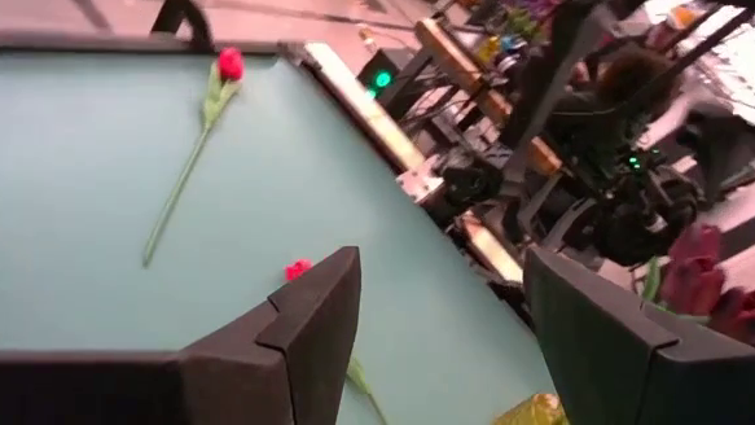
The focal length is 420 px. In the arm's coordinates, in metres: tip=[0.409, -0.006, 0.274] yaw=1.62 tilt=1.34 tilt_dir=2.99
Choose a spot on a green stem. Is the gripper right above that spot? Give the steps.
Green stem: at (166, 213)
Spot straight below the gripper: below the picture
Offset right in the picture ~ -0.075 m
Offset up in the picture ~ 0.223 m
Picture right, in the arm's axes = (cos(yaw), sin(yaw)) = (cos(1.62), sin(1.62)) = (-0.049, 0.999)
Picture up, in the arm's axes = (-sin(yaw), cos(yaw)) = (-0.999, -0.049)
Move = offset right * picture right + offset up * picture up = -0.075 * (-0.049, 0.999) + 0.223 * (-0.999, -0.049) = (-0.219, -0.086) m
Target = tip + move = (0.409, -0.006) + (-0.219, -0.086) = (0.190, -0.092) m
Length of the move = sqrt((-0.219)**2 + (-0.086)**2) = 0.235 m
Lined up (within 0.02 m)? 0.235 >= 0.02, so no
